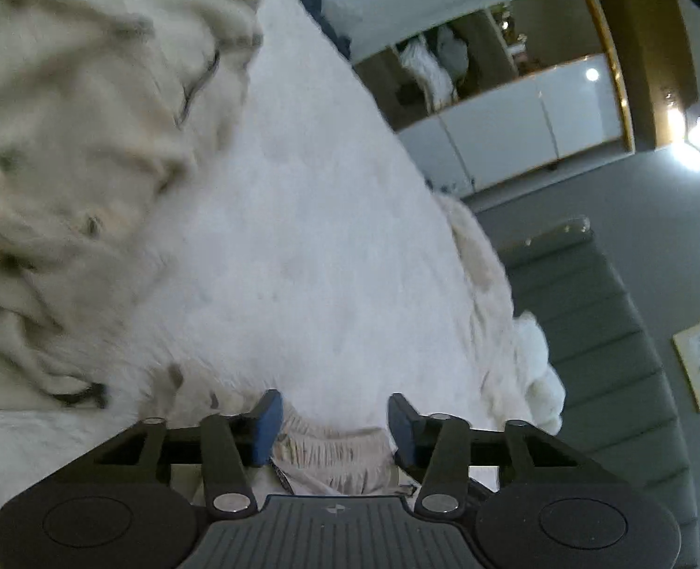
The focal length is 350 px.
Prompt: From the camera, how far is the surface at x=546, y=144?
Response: 1.78 m.

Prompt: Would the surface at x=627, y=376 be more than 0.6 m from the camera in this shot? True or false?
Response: True.

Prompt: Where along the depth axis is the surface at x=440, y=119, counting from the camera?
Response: 1.81 m.

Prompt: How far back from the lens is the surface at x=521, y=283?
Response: 1.42 m.

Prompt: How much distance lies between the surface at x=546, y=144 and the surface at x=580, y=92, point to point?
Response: 0.45 m.

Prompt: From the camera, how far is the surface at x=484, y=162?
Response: 1.92 m.

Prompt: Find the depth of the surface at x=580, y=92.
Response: 1.55 m.

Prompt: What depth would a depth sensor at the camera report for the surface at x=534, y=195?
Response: 1.81 m.

